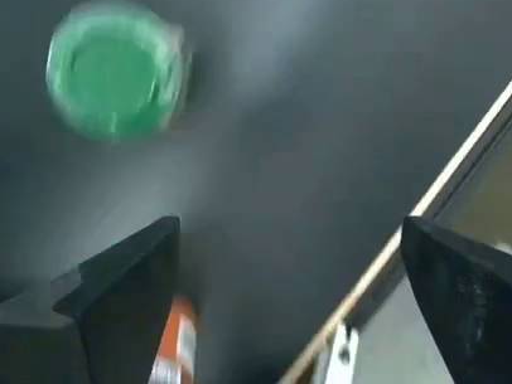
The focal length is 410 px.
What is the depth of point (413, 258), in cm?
9.9
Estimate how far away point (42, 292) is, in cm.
6.5
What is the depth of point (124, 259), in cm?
7.8
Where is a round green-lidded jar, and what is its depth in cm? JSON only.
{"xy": [116, 69], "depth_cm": 13.7}
